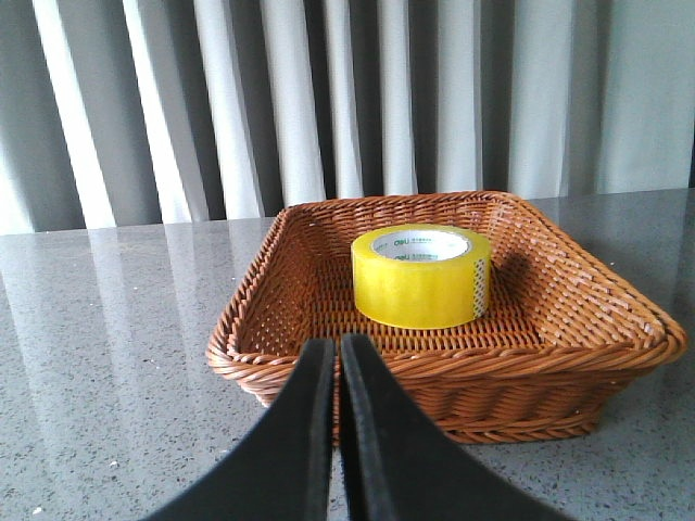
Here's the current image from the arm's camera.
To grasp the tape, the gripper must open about 4 inches.
